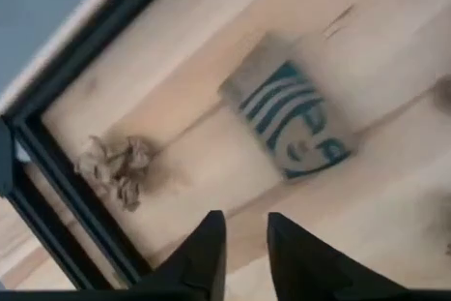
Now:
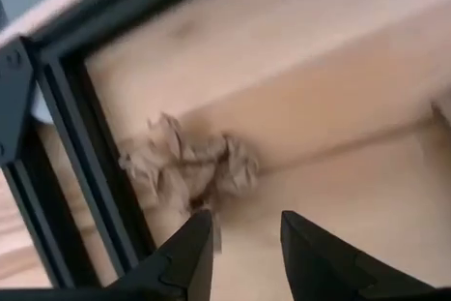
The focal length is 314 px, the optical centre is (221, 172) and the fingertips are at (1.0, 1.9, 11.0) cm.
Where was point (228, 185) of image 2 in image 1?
[137, 165]
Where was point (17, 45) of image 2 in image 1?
out of view
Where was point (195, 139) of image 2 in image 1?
[115, 145]
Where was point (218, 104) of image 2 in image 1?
[122, 121]
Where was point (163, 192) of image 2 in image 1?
[98, 177]
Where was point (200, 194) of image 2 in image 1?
[117, 171]
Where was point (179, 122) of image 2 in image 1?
[100, 138]
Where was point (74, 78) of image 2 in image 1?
[36, 130]
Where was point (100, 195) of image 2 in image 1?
[72, 198]
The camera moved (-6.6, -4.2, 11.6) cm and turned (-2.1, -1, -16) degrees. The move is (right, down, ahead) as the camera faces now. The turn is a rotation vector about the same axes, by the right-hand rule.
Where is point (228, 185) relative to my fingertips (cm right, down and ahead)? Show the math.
Same point in image 1: (137, 165)
Lens distortion: small
With the camera's turn undone = (137, 165) rotated by (2.1, 1, 16) degrees = (149, 132)
Disparity in x = 149 - 228 = -79 px
Pixels from centre = 149 - 221 = -72 px
Depth = (focal length * move right - pixels from centre * move ahead) / disparity = (314 * (-6.6) - (-72) * 11.6) / (-79) = (-2072.4 - (-835.2)) / (-79) = -1237.2 / (-79) = 15.7 cm
Right of the camera = (x - centre x) * depth / focal length = (228 - 221) * 15.7 / 314 = 0.3 cm
Down from the camera = (y - centre y) * depth / focal length = (185 - 172) * 15.7 / 314 = 0.7 cm
From the fingertips = (right, down, depth) - fingertips = (0.3, 0.7, 15.7) - (1.0, 1.9, 11.0) = (-0.7, -1.2, 4.7) cm
Would the fingertips close on that exact spot? no
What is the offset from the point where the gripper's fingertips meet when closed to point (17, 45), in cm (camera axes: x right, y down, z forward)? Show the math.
Same point in image 1: out of view, so can't triangulate
Estimated depth ~ 17.3 cm
Right of the camera ~ -11.4 cm
Down from the camera ~ -7.1 cm
From the fingertips = (right, down, depth) - fingertips = (-11.4, -7.1, 17.3) - (1.0, 1.9, 11.0) = (-12.4, -9.0, 6.3) cm
Would the fingertips close on that exact spot? no
